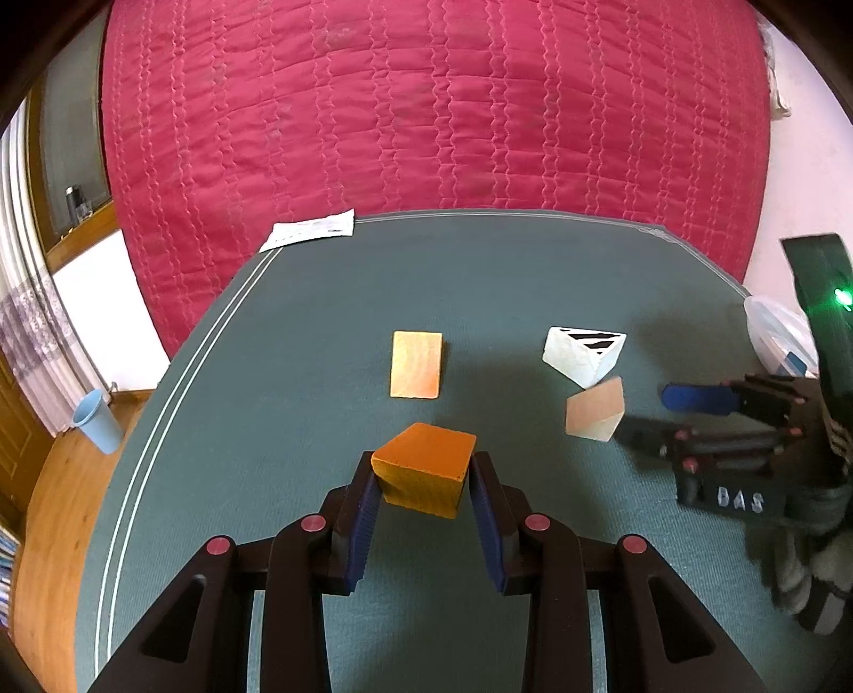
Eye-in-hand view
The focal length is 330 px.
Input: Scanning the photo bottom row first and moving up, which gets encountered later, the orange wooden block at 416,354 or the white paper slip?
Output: the white paper slip
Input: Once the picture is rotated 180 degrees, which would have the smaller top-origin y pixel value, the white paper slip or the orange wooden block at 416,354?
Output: the orange wooden block
